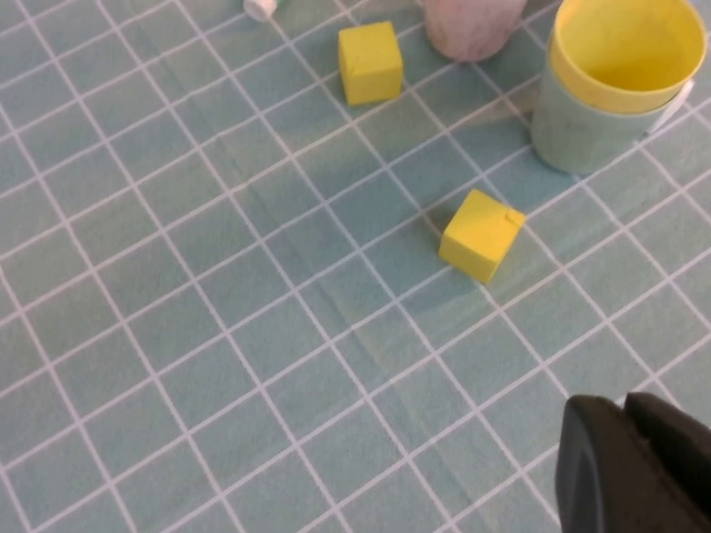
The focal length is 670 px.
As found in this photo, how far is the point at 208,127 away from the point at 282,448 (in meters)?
0.216

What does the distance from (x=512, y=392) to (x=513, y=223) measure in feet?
0.315

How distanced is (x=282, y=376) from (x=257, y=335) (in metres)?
0.029

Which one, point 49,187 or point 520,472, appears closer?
point 520,472

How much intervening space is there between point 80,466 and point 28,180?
0.616 feet

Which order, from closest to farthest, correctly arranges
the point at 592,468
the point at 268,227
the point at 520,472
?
1. the point at 592,468
2. the point at 520,472
3. the point at 268,227

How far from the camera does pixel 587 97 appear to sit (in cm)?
35.2

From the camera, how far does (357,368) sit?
0.392 meters

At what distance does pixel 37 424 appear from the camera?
0.383 m

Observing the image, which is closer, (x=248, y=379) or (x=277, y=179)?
(x=248, y=379)

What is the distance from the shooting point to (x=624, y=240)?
0.417m

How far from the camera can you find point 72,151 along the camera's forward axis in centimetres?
44.5

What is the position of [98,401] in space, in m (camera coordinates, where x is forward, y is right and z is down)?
(0.387, -0.148, 0.072)

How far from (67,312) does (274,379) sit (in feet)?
0.434

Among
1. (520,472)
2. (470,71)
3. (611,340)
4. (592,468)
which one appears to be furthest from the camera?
(470,71)

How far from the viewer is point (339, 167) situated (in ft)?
1.436

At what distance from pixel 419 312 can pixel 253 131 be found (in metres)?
0.164

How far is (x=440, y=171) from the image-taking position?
435 mm

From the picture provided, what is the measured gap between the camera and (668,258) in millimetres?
413

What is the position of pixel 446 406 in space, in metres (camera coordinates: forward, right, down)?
(0.383, 0.050, 0.075)

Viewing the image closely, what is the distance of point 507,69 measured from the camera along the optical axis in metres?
0.462

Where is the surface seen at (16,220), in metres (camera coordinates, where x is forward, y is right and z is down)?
(0.428, -0.215, -0.034)

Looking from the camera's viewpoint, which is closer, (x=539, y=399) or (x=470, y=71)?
(x=539, y=399)
